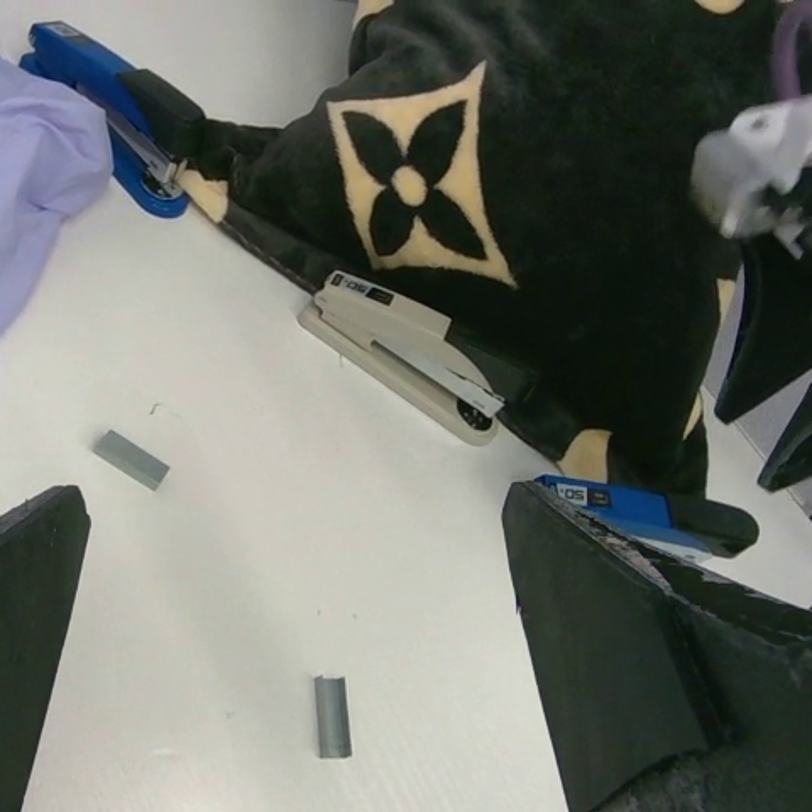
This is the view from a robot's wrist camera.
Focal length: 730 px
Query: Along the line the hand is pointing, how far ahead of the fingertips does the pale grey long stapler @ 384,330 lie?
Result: About 24.9 cm.
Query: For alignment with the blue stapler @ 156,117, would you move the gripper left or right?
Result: Left.
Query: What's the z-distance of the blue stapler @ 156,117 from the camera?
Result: About 43.7 cm.
